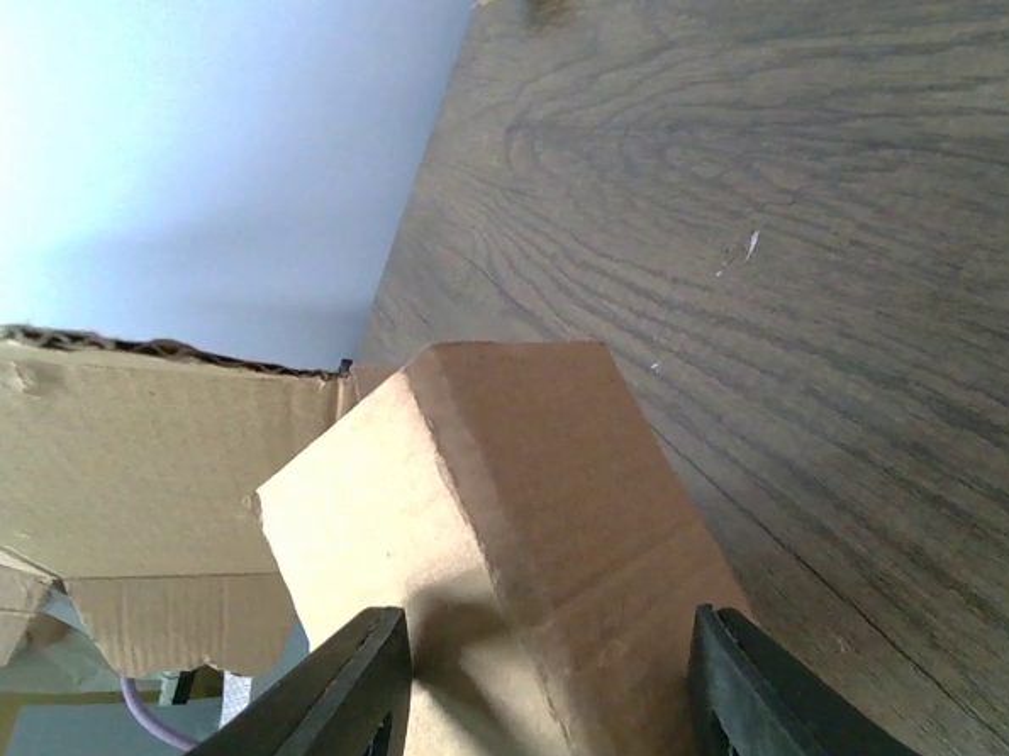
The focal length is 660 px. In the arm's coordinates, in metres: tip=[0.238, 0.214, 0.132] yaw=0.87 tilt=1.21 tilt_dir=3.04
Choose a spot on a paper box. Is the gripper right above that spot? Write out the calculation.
Paper box: at (499, 495)
Going straight down, the gripper lands at: (550, 645)
Error right in the image ≈ 0.007 m (as if seen from straight overhead; perspective puts the point's pixel left of the landing spot)
Error up in the image ≈ 0.019 m
Image right, in the arm's axes = (cos(yaw), sin(yaw)) = (cos(0.87), sin(0.87)) = (0.645, 0.764)
Image up, in the arm's axes = (-sin(yaw), cos(yaw)) = (-0.764, 0.645)
Move = error right × image right + error up × image up = 0.007 × (0.645, 0.764) + 0.019 × (-0.764, 0.645) = (-0.010, 0.018) m
New position = tip + move = (0.238, 0.214) + (-0.010, 0.018) = (0.228, 0.232) m
Length of the move = √((-0.010)² + 0.018²) = 0.021 m
Lined up (within 0.02 m)? 0.021 ≥ 0.02, so no
